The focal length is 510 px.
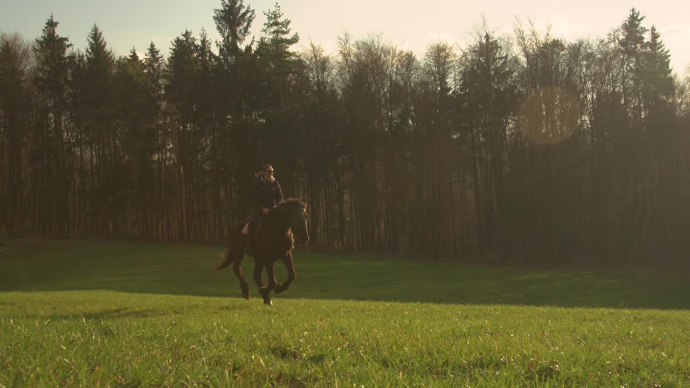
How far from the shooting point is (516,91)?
48.1 m

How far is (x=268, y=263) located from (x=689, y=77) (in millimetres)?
45072

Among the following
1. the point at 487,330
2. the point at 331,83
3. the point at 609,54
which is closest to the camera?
the point at 487,330

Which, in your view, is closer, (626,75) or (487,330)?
(487,330)

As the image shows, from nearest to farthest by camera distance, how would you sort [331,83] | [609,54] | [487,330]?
[487,330] → [609,54] → [331,83]

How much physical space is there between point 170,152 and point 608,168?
150 ft

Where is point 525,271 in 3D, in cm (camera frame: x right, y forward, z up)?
(1437, 4088, -619)

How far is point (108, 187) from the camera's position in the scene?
56688 millimetres

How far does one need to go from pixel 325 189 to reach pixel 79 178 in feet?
95.8

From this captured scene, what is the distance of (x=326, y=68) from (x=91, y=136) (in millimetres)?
27308

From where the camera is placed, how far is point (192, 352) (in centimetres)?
475

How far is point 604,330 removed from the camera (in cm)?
850

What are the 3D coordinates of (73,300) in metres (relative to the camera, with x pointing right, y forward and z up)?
(-8.99, 17.00, -3.52)

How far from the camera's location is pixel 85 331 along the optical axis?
6.33m

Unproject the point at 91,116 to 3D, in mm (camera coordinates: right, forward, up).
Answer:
(-26524, 53781, 8146)

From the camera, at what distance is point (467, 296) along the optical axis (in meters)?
27.0

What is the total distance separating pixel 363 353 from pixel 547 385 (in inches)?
71.5

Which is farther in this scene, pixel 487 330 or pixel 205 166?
pixel 205 166

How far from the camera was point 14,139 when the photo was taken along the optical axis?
5528 centimetres

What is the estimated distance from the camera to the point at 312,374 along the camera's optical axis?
4.12 metres

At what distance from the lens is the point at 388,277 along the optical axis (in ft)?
115

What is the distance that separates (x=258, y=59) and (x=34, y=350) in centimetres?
4977

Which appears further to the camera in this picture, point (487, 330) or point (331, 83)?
point (331, 83)
